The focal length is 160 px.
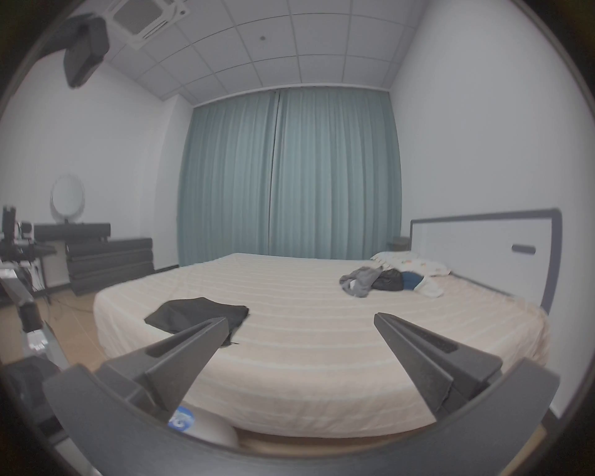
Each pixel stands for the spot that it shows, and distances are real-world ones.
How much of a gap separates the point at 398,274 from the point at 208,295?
3.099ft

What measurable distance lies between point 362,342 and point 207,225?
238.2 cm

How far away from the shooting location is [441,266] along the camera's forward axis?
92.8 centimetres

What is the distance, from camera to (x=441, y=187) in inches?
41.74

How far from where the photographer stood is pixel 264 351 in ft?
1.144

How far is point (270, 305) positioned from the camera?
0.610 m

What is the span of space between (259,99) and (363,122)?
1612 mm

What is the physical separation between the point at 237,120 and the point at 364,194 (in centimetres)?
217.4

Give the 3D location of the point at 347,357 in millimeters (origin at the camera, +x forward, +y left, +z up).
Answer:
(328, -123, -291)

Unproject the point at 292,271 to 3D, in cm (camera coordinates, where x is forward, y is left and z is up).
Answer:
(115.4, 3.6, -24.0)

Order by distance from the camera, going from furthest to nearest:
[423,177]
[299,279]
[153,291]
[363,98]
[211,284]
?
[363,98] > [423,177] > [299,279] > [211,284] > [153,291]

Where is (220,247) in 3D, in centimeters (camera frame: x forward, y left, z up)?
(215.2, 109.3, -12.6)

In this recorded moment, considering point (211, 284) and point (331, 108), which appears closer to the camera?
point (211, 284)

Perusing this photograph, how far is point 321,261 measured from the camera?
1.533 metres

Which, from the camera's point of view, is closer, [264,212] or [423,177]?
[423,177]

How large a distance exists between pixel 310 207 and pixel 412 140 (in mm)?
1468

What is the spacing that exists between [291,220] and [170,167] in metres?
2.127

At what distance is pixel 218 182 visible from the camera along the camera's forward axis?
2114 mm

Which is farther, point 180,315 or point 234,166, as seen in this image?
point 234,166

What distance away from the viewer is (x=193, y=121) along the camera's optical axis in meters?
2.165

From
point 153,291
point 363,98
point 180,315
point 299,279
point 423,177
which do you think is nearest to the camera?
point 180,315

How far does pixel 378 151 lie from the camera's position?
5.922 ft

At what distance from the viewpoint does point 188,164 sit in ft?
7.169
